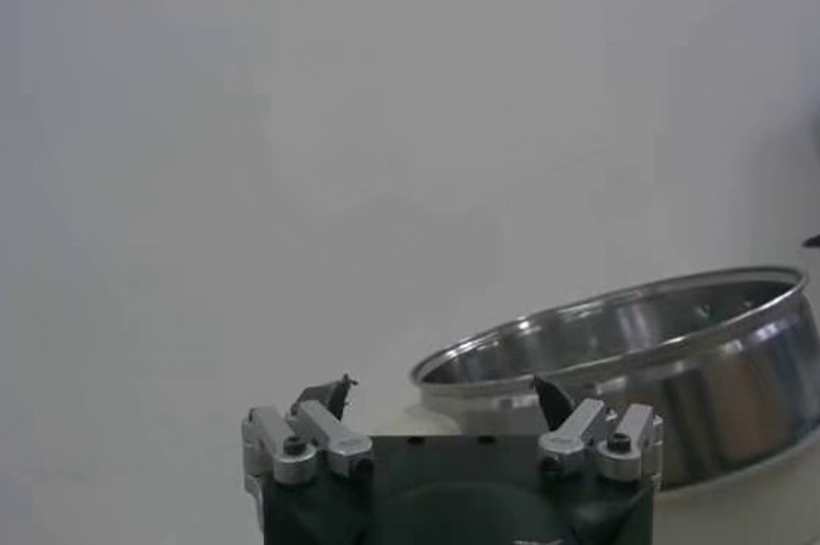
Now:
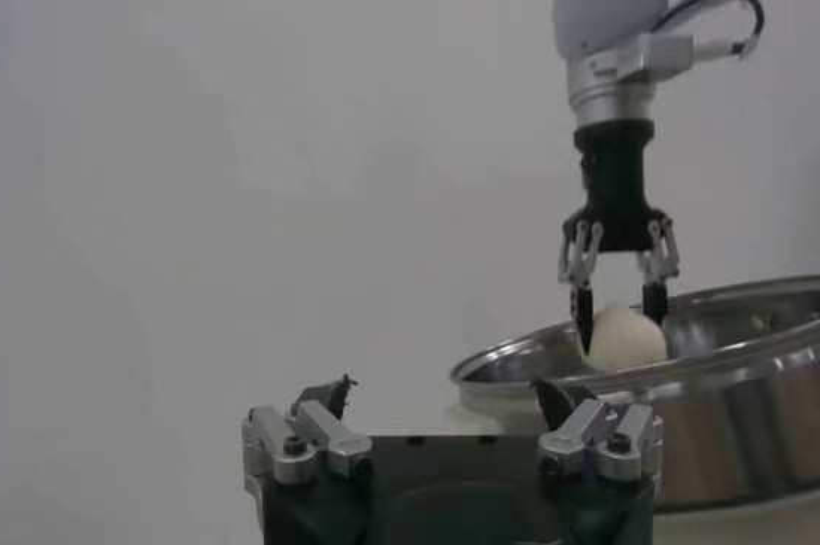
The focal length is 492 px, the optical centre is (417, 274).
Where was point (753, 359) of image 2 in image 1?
[690, 351]
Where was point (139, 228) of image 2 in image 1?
[86, 235]
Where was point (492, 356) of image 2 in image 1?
[452, 354]
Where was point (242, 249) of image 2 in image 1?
[196, 254]
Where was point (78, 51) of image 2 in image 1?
[10, 49]
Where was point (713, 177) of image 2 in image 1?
[657, 174]
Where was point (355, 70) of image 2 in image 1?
[308, 71]
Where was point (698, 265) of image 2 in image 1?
[645, 258]
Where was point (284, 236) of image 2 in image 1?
[239, 239]
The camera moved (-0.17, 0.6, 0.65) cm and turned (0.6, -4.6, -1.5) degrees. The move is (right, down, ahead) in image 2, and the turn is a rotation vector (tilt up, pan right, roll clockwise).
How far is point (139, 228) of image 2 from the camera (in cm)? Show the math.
Match in image 1: (86, 235)
Lens distortion: small
Without the rotation = (86, 235) rotated by (-0.6, 4.6, 1.5) degrees = (142, 234)
Parallax in y = 234 - 228 = 6 px, too small to triangulate
Depth ≈ 54.9 cm
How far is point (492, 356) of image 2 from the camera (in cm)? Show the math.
Match in image 1: (452, 354)
Lens distortion: small
Without the rotation = (452, 354) rotated by (-0.6, 4.6, 1.5) degrees = (490, 361)
Parallax in y = 361 - 356 = 5 px, too small to triangulate
Depth ≈ 44.1 cm
